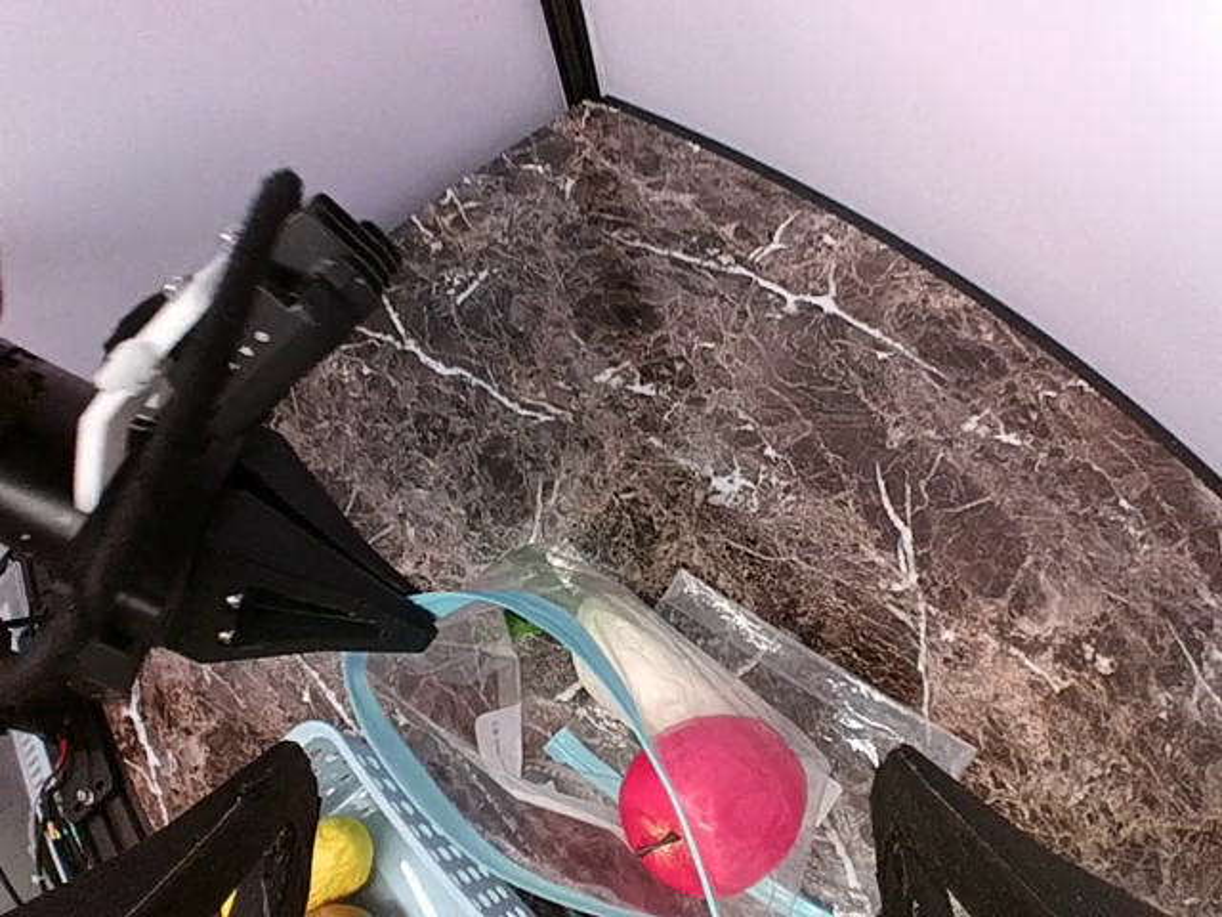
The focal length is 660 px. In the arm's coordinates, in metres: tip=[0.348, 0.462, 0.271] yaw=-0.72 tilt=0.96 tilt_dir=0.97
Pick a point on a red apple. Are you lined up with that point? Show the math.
Red apple: at (736, 774)
Where the gripper would land if it went straight down: (663, 790)
Gap right in the picture ≈ 0.028 m
Gap up in the picture ≈ 0.005 m
Picture right, in the arm's axes = (cos(yaw), sin(yaw)) = (cos(-0.72), sin(-0.72)) = (0.752, -0.659)
Picture up, in the arm's axes = (-sin(yaw), cos(yaw)) = (0.659, 0.752)
Move = gap right × picture right + gap up × picture up = 0.028 × (0.752, -0.659) + 0.005 × (0.659, 0.752) = (0.024, -0.015) m
Target = tip + move = (0.348, 0.462) + (0.024, -0.015) = (0.372, 0.447) m
Length of the move = √(0.024² + (-0.015)²) = 0.028 m
Lined up (within 0.02 m)? 0.028 ≥ 0.02, so no
